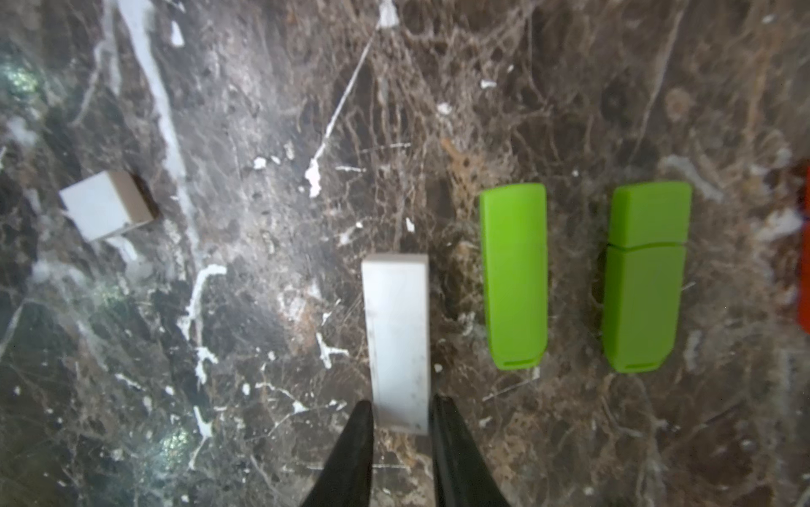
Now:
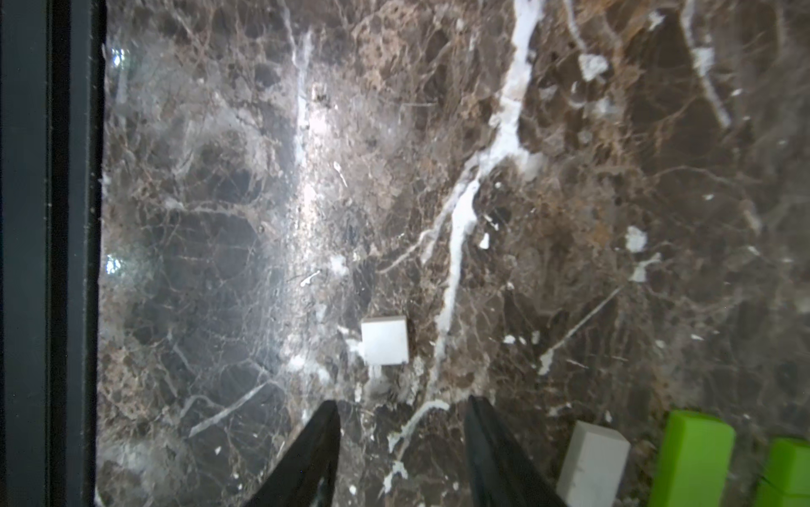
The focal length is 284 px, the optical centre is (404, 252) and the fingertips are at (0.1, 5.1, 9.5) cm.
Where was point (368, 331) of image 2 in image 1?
[72, 199]
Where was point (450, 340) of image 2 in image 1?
[192, 187]
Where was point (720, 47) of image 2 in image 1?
out of view
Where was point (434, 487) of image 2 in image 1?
[250, 363]
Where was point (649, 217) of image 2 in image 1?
out of view
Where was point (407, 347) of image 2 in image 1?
[128, 207]
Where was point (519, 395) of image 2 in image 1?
[298, 230]
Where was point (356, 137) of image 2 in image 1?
out of view
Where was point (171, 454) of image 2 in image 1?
out of view
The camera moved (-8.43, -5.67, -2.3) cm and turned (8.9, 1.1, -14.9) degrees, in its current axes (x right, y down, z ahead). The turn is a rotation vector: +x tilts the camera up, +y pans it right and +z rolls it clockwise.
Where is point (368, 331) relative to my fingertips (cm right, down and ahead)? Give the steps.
In image 1: (72, 199)
Lens distortion: small
With the camera's turn undone = (72, 199) rotated by (-8.9, -1.1, 14.9) degrees = (91, 160)
Disparity in x = 91 - 368 = -277 px
Pixels from centre = 91 - 404 = -313 px
Depth = (focal length * move right - pixels from centre * move ahead) / disparity = (284 * (-8.43) - (-313) * (-2.3)) / (-277) = (-2394.12 - 719.9) / (-277) = -3114.02 / (-277) = 11.2 cm
Right of the camera ~ -1.4 cm
Down from the camera ~ 2.9 cm
Offset = (right, down, depth) - fingertips = (-1.4, 2.9, 11.2) - (0.1, 5.1, 9.5) = (-1.5, -2.2, 1.7) cm
If I closed now, would that point be between the fingertips? no
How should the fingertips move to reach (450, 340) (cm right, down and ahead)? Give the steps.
In image 1: (192, 187)
Lens distortion: small
With the camera's turn undone = (192, 187) rotated by (-8.9, -1.1, 14.9) degrees = (209, 180)
Disparity in x = 209 - 450 = -241 px
Pixels from centre = 209 - 404 = -195 px
Depth = (focal length * move right - pixels from centre * move ahead) / disparity = (284 * (-8.43) - (-195) * (-2.3)) / (-241) = (-2394.12 - 448.5) / (-241) = -2842.62 / (-241) = 11.8 cm
Right of the camera ~ 1.9 cm
Down from the camera ~ 3.4 cm
Offset = (right, down, depth) - fingertips = (1.9, 3.4, 11.8) - (0.1, 5.1, 9.5) = (1.8, -1.7, 2.3) cm
If I closed now, would that point be between the fingertips? no
